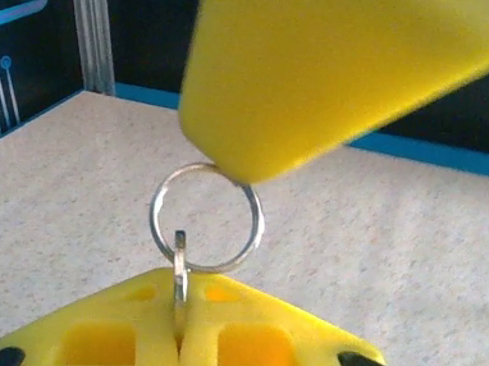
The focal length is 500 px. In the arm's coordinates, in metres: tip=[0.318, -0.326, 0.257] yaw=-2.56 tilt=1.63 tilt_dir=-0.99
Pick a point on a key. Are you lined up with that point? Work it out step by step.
Key: at (182, 278)
Spot straight below the gripper: below the picture
Gap right in the picture ≈ 0.001 m
Gap up in the picture ≈ -0.006 m (measured in the arm's xy plane; from this camera angle, the point appears above the landing spot)
Picture right, in the arm's axes = (cos(yaw), sin(yaw)) = (cos(-2.56), sin(-2.56)) = (-0.836, -0.549)
Picture up, in the arm's axes = (-sin(yaw), cos(yaw)) = (0.549, -0.836)
Move = gap right × picture right + gap up × picture up = 0.001 × (-0.836, -0.549) + (-0.006) × (0.549, -0.836) = (-0.004, 0.004) m
Target = tip + move = (0.318, -0.326) + (-0.004, 0.004) = (0.314, -0.322) m
Distance to move = √((-0.004)² + 0.004²) = 0.006 m
Lined up (within 0.02 m)? 0.006 < 0.02, so yes
